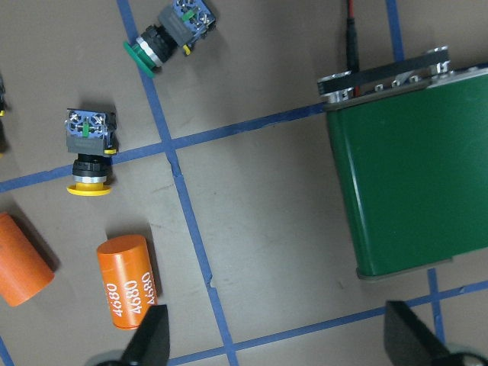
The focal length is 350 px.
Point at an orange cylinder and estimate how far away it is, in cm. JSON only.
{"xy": [127, 277], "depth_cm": 33.2}
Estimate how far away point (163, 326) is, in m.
0.138
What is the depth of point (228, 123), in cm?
34.5
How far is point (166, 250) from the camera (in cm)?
37.3
